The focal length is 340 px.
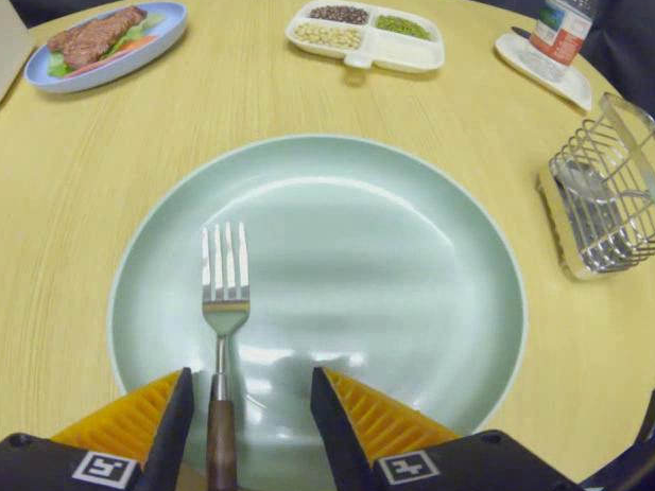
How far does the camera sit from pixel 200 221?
0.17 m

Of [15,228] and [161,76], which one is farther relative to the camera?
[161,76]

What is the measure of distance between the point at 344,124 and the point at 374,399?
20.8 centimetres

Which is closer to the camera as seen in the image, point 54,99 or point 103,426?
point 103,426

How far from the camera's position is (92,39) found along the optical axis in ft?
0.77

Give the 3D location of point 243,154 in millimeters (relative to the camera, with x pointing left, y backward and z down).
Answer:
(45, -177, -57)

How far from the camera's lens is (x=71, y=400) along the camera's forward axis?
123 mm

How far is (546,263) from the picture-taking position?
19.7 cm

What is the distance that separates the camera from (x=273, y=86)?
0.844 ft

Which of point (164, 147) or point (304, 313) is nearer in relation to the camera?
point (304, 313)

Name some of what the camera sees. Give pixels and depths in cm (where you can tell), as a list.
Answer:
- wire cutlery holder (607, 196)
- fork (222, 339): 14.8 cm
- pale green plate (377, 256): 18.1 cm
- water bottle (563, 11)

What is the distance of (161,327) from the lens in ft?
0.48

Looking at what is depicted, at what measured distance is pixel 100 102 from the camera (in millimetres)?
237

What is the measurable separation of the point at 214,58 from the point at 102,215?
216 mm

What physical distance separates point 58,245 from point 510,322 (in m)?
0.27

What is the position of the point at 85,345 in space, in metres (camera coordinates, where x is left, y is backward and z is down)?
(0.125, -0.141, 0.064)

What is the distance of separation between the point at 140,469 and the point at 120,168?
0.715 feet

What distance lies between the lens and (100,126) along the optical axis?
22.2 centimetres
